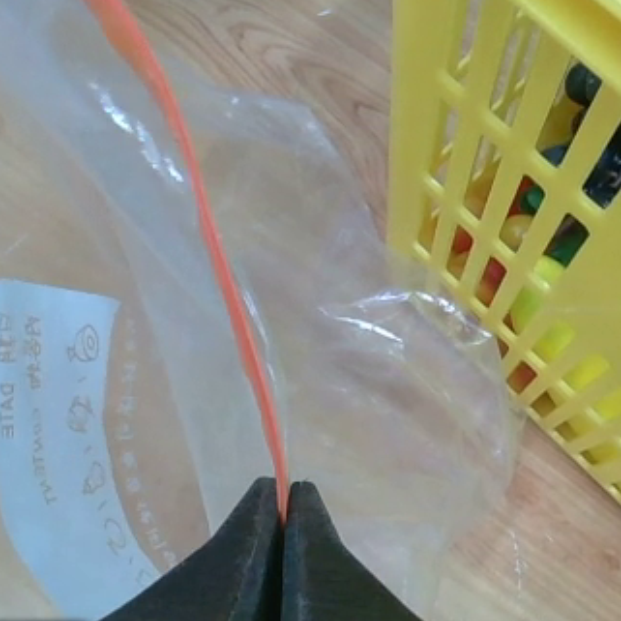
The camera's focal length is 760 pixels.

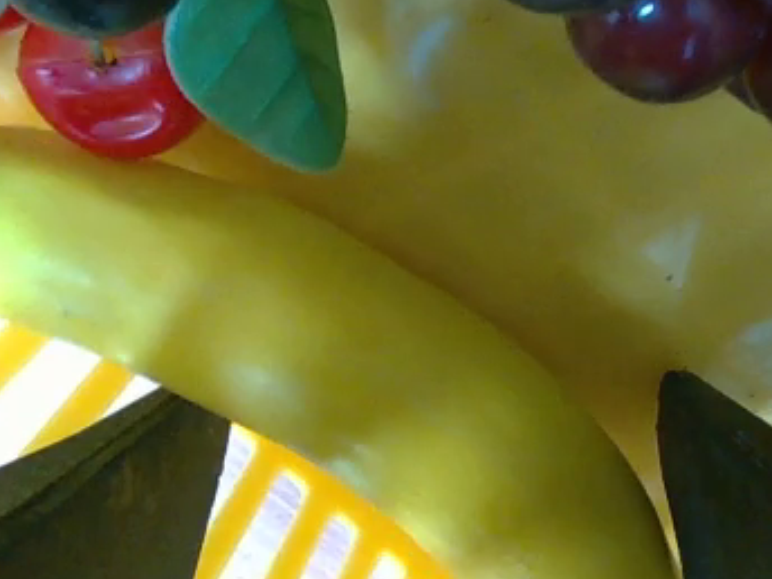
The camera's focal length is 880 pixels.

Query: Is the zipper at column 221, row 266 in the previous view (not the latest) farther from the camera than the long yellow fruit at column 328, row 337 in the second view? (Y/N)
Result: Y
